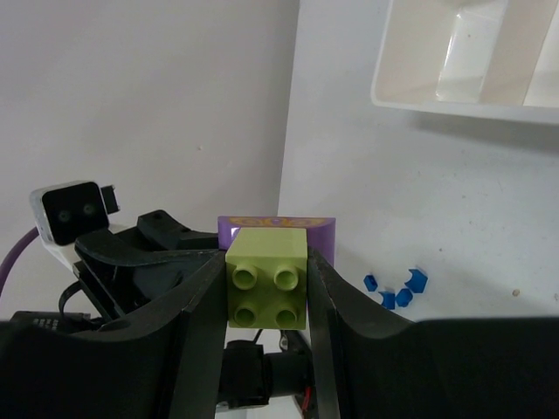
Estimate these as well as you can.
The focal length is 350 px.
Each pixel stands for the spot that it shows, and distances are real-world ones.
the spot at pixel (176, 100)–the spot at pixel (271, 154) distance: 22.6cm
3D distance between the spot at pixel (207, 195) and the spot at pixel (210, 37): 32.4cm
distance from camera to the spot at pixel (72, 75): 63.4cm
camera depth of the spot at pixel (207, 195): 75.0cm
